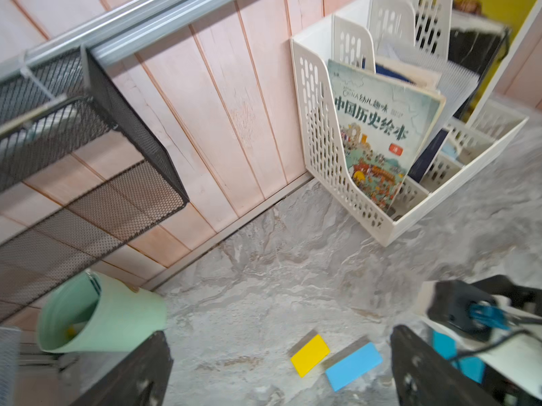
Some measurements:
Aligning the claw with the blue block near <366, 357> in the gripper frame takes 5.2 inches right and 10.4 inches down.
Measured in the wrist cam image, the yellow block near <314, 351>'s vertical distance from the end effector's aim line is 10.7 inches down.
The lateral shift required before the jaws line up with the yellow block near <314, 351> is 2.1 inches right.
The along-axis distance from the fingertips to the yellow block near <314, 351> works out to 6.6 inches.
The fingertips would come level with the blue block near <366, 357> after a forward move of 6.0 inches.
